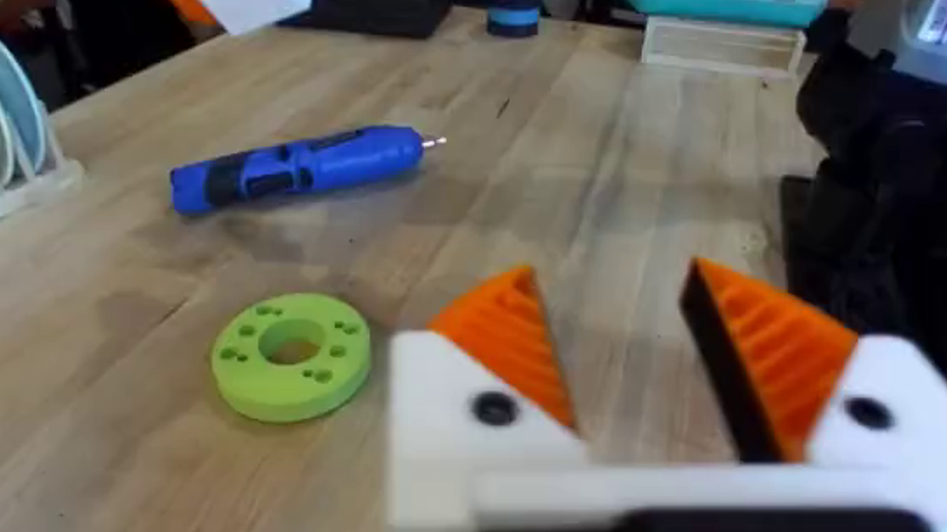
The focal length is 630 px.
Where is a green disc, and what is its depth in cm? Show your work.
Position in the image: (290, 351)
Opposite edges: (211, 357), (368, 357)
Apparent size = 368 - 211 = 157 px
Real size ≈ 8.7 cm
Distance = focal length × real size / apparent size = 630 × 8.7 / 157 = 34.9 cm
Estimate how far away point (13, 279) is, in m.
0.433
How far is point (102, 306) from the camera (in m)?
0.414
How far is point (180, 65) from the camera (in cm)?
76.2
